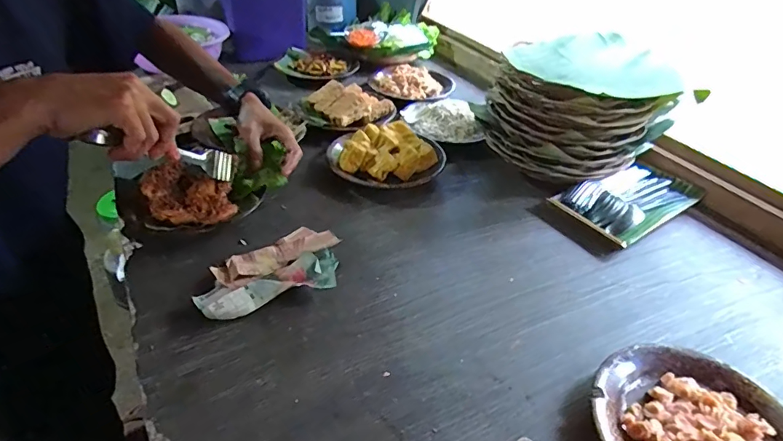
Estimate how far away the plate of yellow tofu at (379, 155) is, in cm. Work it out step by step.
Edge pixels: (328, 164), (442, 148)
Physical span ≈ 18.7 cm
Apparent span = √((442 − 328)² + (164 − 148)²) = 115 px
Focal length ≈ 460 px
Depth = focal length × physical span ÷ apparent span = 460 × 18.7 ÷ 115 = 74.8 cm
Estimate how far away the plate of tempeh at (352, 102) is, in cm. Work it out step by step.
Edge pixels: (300, 100), (396, 114)
Physical span ≈ 18.3 cm
Apparent span = √((396 − 300)² + (114 − 100)²) = 97 px
Depth = focal length × physical span ÷ apparent span = 460 × 18.3 ÷ 97 = 86.8 cm
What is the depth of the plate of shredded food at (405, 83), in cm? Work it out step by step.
Edge pixels: (368, 79), (454, 90)
Physical span ≈ 18.7 cm
Apparent span = √((454 − 368)² + (90 − 79)²) = 87 px
Depth = focal length × physical span ÷ apparent span = 460 × 18.7 ÷ 87 = 98.9 cm
